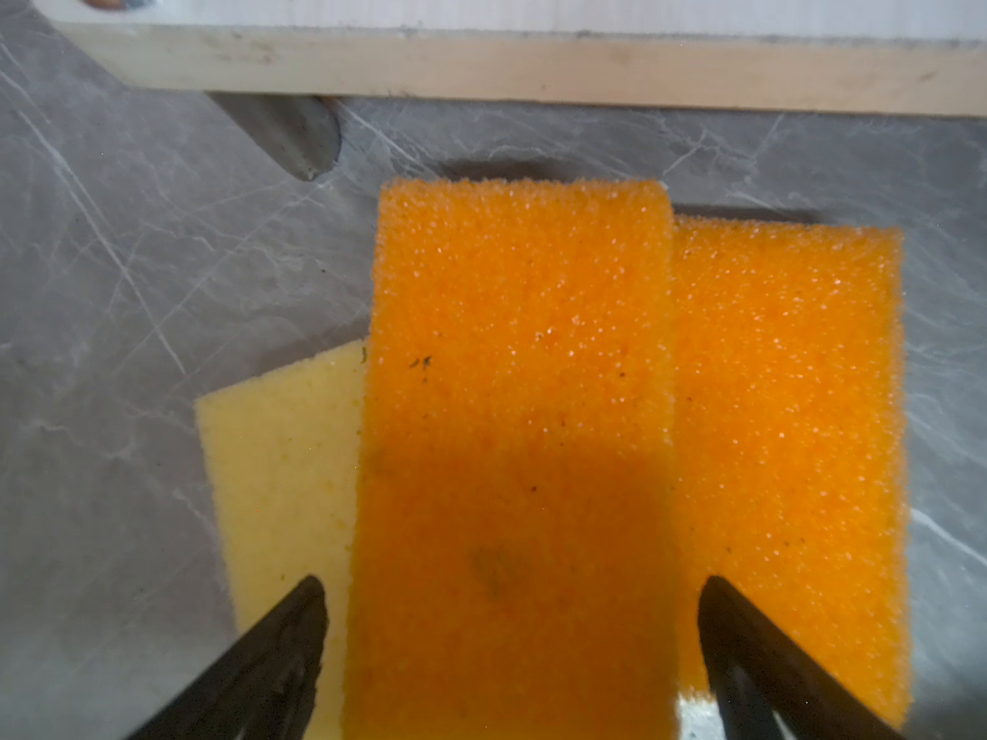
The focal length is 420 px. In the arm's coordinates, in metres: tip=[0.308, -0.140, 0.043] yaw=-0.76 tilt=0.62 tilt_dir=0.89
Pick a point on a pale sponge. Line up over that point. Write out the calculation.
Pale sponge: pixel (280, 464)
Going straight down, the gripper lands at: (509, 606)
Error right in the picture ≈ -0.062 m
Error up in the picture ≈ 0.028 m
Picture right, in the arm's axes = (cos(yaw), sin(yaw)) = (cos(-0.76), sin(-0.76)) = (0.725, -0.689)
Picture up, in the arm's axes = (-sin(yaw), cos(yaw)) = (0.689, 0.725)
Move = error right × picture right + error up × picture up = -0.062 × (0.725, -0.689) + 0.028 × (0.689, 0.725) = (-0.026, 0.063) m
New position = tip + move = (0.308, -0.140) + (-0.026, 0.063) = (0.282, -0.077) m
Length of the move = √((-0.026)² + 0.063²) = 0.068 m
Already lined up (within 0.02 m)? 0.068 ≥ 0.02, so no
